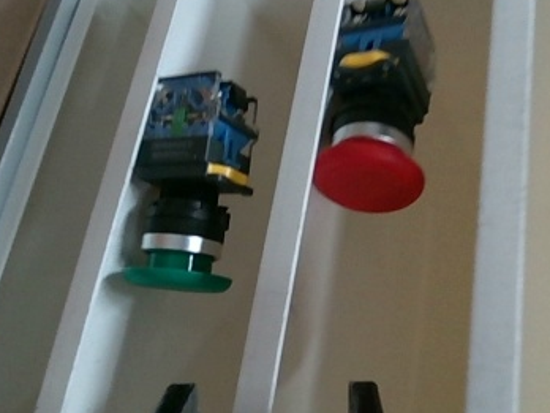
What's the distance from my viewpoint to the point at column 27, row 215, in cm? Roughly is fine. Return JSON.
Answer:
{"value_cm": 27}
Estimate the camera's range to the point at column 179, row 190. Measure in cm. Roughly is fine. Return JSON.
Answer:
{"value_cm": 22}
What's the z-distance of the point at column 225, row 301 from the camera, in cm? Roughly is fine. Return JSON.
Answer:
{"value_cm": 22}
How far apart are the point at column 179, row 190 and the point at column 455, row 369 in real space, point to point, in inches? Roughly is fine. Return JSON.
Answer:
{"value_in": 4}
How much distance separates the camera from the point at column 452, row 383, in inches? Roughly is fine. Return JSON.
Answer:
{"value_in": 7}
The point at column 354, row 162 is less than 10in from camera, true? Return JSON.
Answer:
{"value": true}
